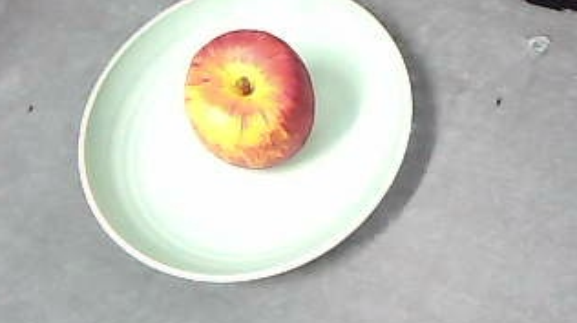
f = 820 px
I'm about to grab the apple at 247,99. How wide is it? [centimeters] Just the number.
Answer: 6.8
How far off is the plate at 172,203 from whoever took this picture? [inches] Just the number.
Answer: 19.0
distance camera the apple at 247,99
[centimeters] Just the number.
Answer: 43.6
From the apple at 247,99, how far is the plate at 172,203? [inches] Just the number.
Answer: 3.4
